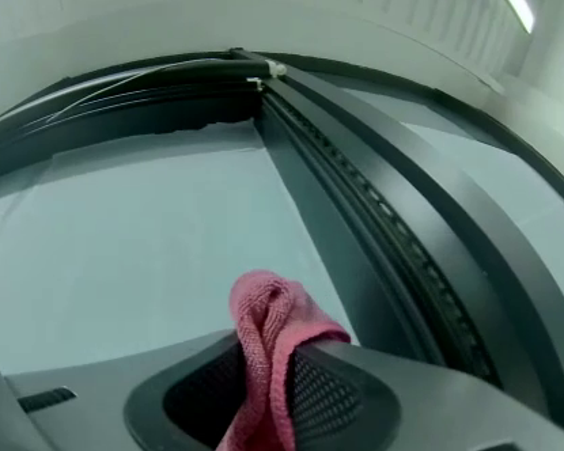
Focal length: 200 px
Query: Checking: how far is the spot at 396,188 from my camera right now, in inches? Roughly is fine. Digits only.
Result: 5
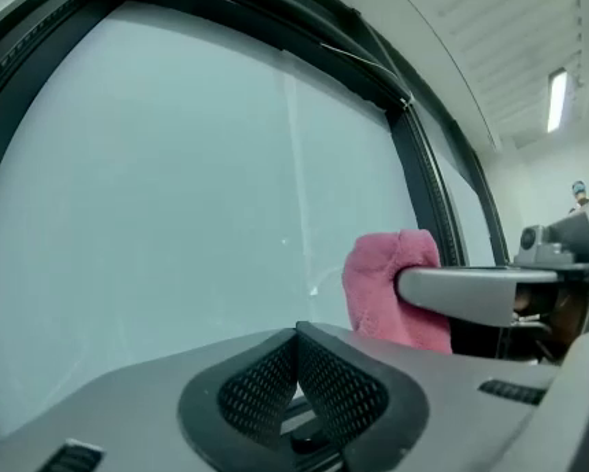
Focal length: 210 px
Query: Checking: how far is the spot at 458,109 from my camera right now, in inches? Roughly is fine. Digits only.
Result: 61
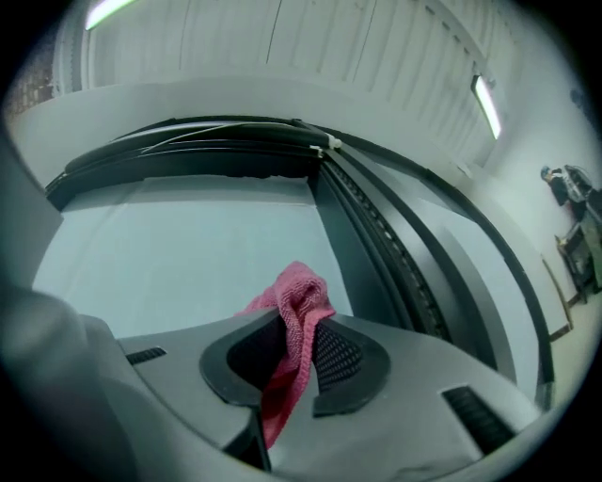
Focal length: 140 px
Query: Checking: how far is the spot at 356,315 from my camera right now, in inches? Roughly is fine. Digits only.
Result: 5
